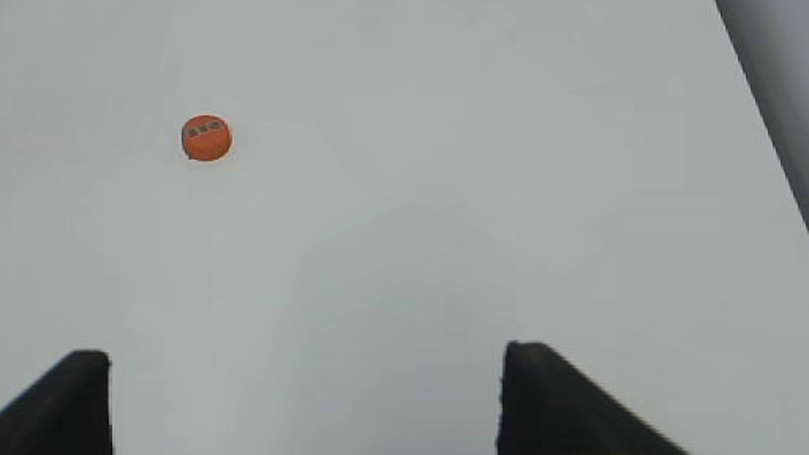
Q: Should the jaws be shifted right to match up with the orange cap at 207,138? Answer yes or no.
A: no
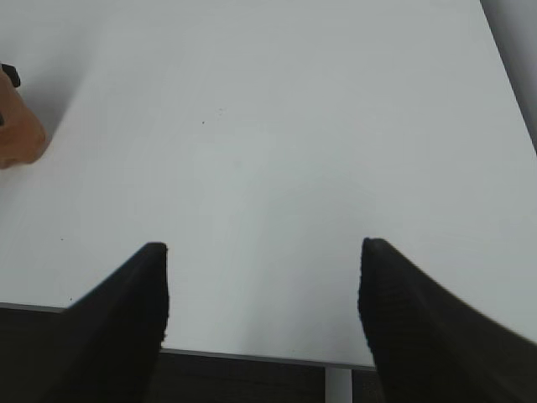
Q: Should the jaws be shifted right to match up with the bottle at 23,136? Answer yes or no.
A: no
